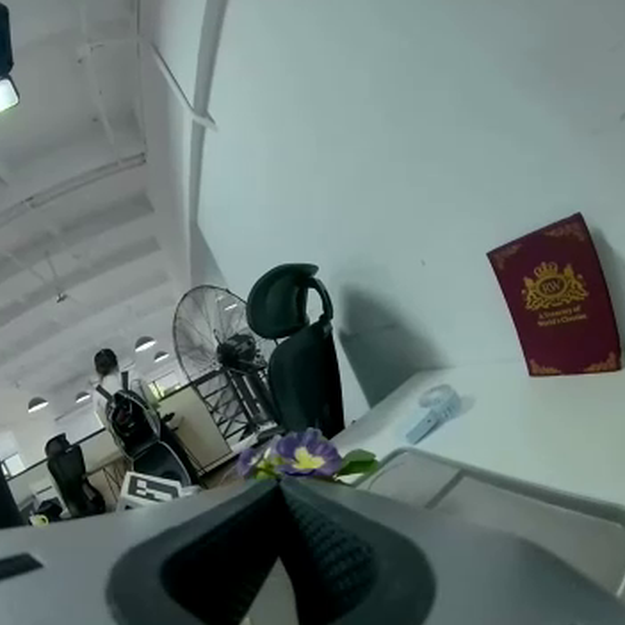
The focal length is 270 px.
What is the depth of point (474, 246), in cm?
41.2
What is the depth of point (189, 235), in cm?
207.7
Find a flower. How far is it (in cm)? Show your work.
Location: (307, 454)
Opposite edges: (275, 450), (337, 453)
Apparent span = √((337 − 275)² + (453 − 450)²) = 62 px
Actual span ≈ 5.9 cm
Depth = focal length × actual span / apparent span = 270 × 5.9 / 62 = 25.7 cm
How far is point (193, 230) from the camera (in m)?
2.014
